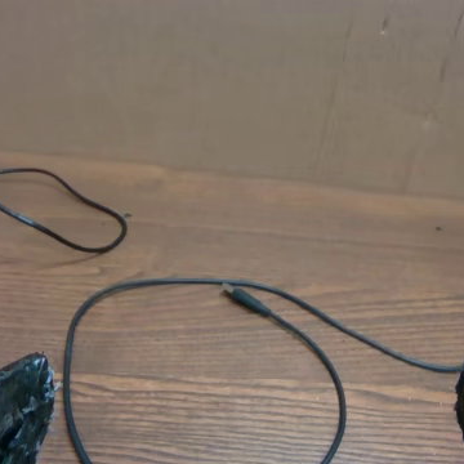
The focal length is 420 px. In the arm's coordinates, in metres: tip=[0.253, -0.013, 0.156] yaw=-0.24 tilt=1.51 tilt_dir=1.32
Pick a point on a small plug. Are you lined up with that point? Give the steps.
Small plug: pixel (239, 295)
Spot straight below the gripper: below the image
Error right in the image ≈ 0.005 m
Error up in the image ≈ 0.230 m
Image right, in the arm's axes = (cos(yaw), sin(yaw)) = (cos(-0.24), sin(-0.24)) = (0.971, -0.238)
Image up, in the arm's axes = (-sin(yaw), cos(yaw)) = (0.238, 0.971)
Move = error right × image right + error up × image up = 0.005 × (0.971, -0.238) + 0.230 × (0.238, 0.971) = (0.060, 0.222) m
New position = tip + move = (0.253, -0.013) + (0.060, 0.222) = (0.313, 0.209) m
Distance to move = √(0.060² + 0.222²) = 0.230 m
Lined up (within 0.02 m)? 0.230 ≥ 0.02, so no
